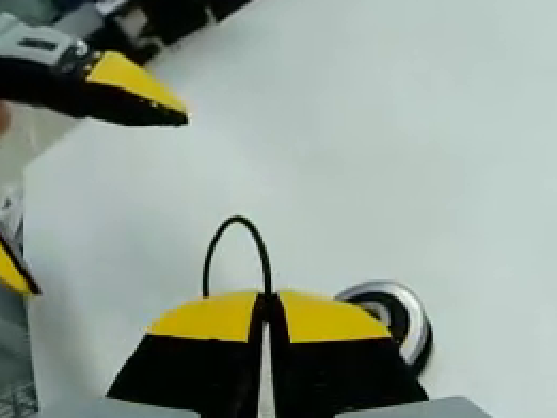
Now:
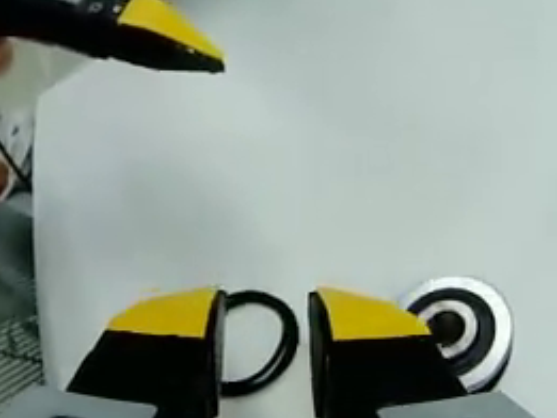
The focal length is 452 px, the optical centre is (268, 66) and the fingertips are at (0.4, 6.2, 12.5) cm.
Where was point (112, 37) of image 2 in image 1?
[86, 96]
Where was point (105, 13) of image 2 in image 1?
[76, 72]
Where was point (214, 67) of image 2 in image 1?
[177, 120]
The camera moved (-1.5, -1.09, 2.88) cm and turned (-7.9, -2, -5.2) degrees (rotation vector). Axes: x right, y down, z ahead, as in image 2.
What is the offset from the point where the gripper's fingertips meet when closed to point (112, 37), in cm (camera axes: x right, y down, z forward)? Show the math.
Same point in image 1: (86, 96)
Lens distortion: too large to triangulate
Depth by eye: about 18.4 cm
Right of the camera: about -6.7 cm
Down from the camera: about -1.2 cm
From the fingertips = (right, down, depth) - fingertips = (-6.7, -1.2, 18.4) - (0.4, 6.2, 12.5) = (-7.1, -7.4, 5.9) cm
Between the fingers? no
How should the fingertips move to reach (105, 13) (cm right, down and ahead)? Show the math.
Same point in image 1: (76, 72)
Lens distortion: too large to triangulate
Depth by eye: about 18.1 cm
Right of the camera: about -6.9 cm
Down from the camera: about -2.2 cm
From the fingertips = (right, down, depth) - fingertips = (-6.9, -2.2, 18.1) - (0.4, 6.2, 12.5) = (-7.3, -8.4, 5.6) cm
Between the fingers? no
